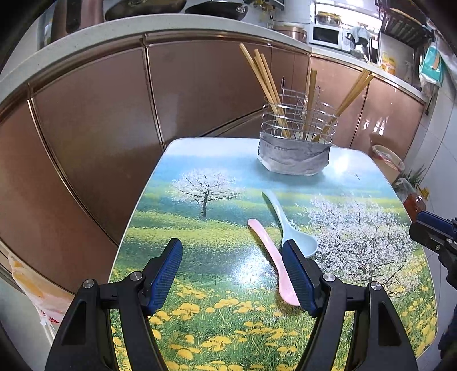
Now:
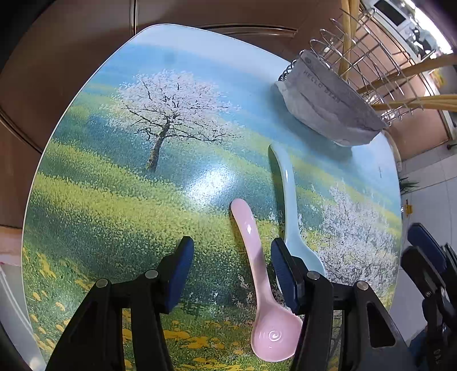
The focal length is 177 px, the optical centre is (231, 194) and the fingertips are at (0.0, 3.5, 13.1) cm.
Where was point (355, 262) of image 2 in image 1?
[354, 238]
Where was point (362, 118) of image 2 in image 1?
[308, 150]
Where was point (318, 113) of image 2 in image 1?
[283, 163]
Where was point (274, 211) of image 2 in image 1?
[274, 221]
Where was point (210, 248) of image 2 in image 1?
[242, 245]
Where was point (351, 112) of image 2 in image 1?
[299, 151]
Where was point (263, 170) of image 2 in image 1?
[262, 204]
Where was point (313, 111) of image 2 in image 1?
[279, 163]
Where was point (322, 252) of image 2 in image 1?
[317, 236]
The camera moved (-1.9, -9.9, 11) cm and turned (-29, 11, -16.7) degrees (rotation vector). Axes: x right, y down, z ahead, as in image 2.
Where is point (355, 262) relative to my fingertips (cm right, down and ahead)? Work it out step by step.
Same point in image 1: (354, 238)
Lens distortion: significant, but it mostly cancels in the depth
Corrected for the turn = (354, 238) rotated by (29, -11, 16.7) degrees = (303, 173)
Parallax in y = 173 - 262 = -89 px
Pixels from centre = 173 - 194 = -21 px
Depth = (focal length * move down - pixels from centre * move ahead) / parallax = (177 * (-9.9) - (-21) * 11) / (-89) = (-1752.3 - (-231)) / (-89) = -1521.3 / (-89) = 17.1 cm
Right of the camera: about 15.7 cm
Down from the camera: about 8.6 cm
Offset = (right, down, depth) - fingertips = (15.7, 8.6, 17.1) - (0.0, 3.5, 13.1) = (15.7, 5.1, 4.0) cm
Between the fingers? no
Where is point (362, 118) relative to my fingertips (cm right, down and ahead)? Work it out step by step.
Same point in image 1: (308, 150)
Lens distortion: too large to triangulate
Depth by eye: about 14.1 cm
Right of the camera: about 14.4 cm
Down from the camera: about -8.4 cm
Offset = (right, down, depth) - fingertips = (14.4, -8.4, 14.1) - (0.0, 3.5, 13.1) = (14.4, -11.9, 1.0) cm
Between the fingers? no
